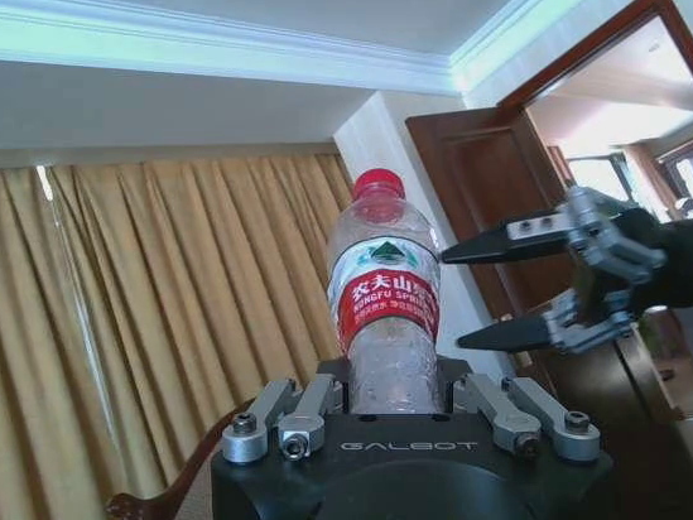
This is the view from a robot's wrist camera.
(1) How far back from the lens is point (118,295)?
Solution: 2227 mm.
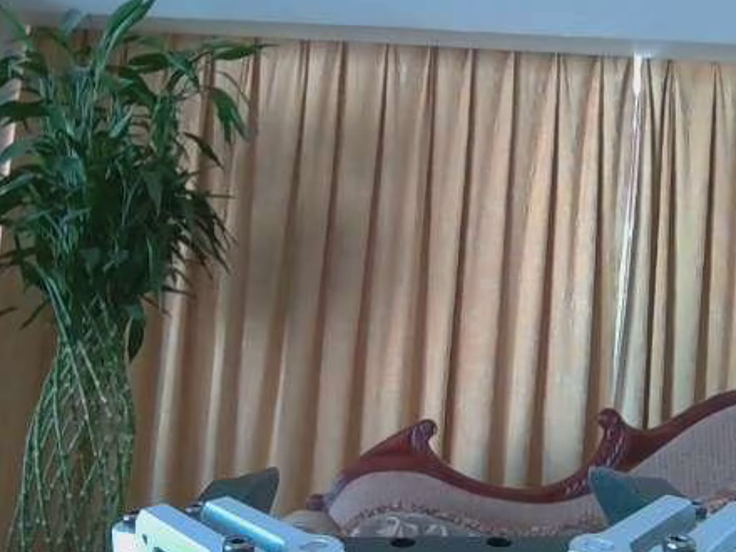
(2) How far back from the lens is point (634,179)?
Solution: 2574 mm.
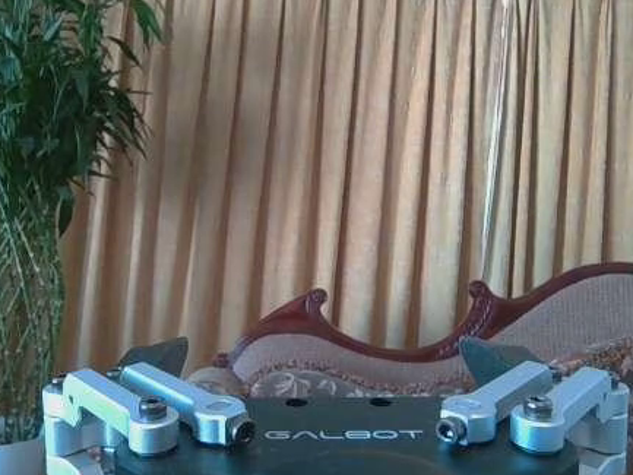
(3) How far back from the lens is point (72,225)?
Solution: 2601 mm.
